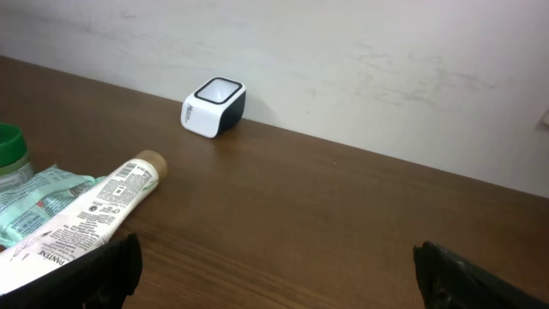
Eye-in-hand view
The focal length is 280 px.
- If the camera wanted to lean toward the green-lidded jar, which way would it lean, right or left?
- left
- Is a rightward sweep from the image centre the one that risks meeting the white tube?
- no
